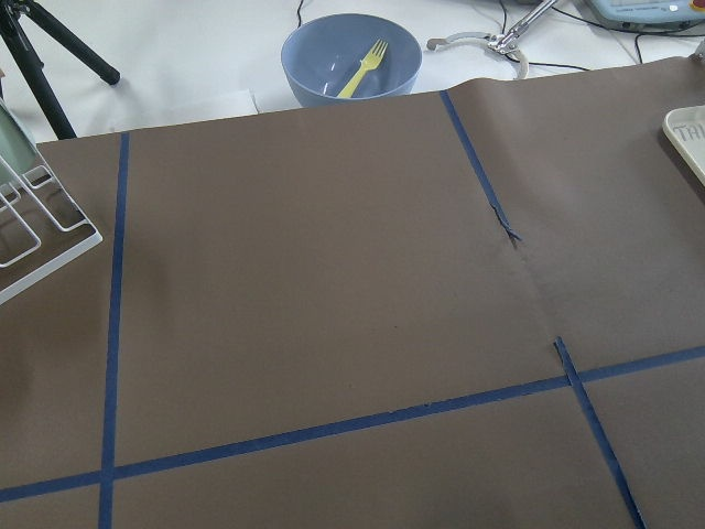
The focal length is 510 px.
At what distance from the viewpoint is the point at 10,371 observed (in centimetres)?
45.2

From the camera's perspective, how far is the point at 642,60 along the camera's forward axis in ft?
2.826

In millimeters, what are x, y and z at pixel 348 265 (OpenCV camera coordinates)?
(-4, -2, 516)

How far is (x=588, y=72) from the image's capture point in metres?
0.678

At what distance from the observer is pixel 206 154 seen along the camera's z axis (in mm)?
594

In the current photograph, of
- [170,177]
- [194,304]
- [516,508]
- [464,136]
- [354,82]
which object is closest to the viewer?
[516,508]

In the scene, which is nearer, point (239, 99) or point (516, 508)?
point (516, 508)

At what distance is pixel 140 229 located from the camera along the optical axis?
0.536m

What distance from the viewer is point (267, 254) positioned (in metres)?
0.522

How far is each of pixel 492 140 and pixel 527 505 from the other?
39.9 centimetres

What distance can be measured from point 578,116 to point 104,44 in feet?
2.495

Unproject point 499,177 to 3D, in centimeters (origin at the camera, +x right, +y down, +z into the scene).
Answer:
(16.6, -10.1, 57.9)

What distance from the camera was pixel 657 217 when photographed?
0.552 m

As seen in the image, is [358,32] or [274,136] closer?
[274,136]

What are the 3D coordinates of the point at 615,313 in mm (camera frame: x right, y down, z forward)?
(250, 44, 489)

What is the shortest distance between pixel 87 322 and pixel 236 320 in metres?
0.139

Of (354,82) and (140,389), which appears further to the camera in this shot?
(354,82)

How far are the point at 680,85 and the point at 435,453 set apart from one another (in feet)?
1.923

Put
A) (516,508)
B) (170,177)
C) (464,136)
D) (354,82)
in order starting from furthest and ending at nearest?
(354,82), (464,136), (170,177), (516,508)

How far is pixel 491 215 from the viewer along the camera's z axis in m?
0.552

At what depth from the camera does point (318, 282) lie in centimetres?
50.4

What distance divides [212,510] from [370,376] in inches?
6.50

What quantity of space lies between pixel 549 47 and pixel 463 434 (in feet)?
2.374
